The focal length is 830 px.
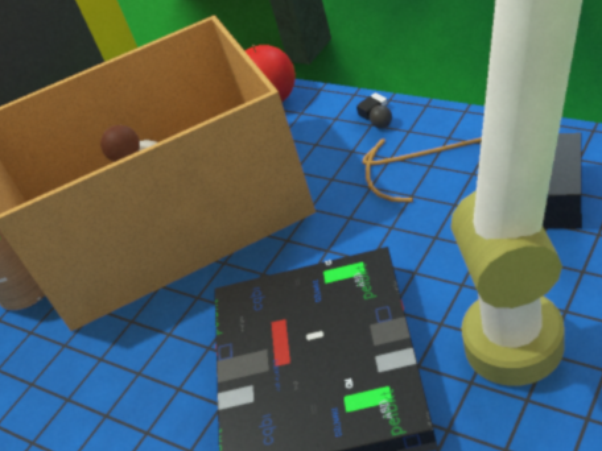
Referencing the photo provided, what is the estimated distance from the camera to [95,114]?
39.09 inches

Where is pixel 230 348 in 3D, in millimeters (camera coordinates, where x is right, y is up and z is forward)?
(-67, -118, 794)

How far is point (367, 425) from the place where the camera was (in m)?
0.696

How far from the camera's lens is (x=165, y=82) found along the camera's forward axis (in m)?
1.005

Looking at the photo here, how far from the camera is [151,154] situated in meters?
0.824

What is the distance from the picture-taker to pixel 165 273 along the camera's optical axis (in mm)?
918

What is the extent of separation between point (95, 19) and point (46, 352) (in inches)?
72.86

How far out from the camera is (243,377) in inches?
30.11

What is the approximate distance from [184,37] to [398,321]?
0.438 m

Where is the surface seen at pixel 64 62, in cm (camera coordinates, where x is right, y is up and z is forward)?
(-36.8, 25.4, 131.8)

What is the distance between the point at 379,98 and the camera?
1058 mm

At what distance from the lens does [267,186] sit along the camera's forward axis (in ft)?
2.968

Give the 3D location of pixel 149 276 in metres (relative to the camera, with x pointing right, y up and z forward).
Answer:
(-0.164, -0.056, 0.911)

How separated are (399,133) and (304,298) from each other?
0.984 feet

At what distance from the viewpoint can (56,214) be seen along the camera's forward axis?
82.0cm
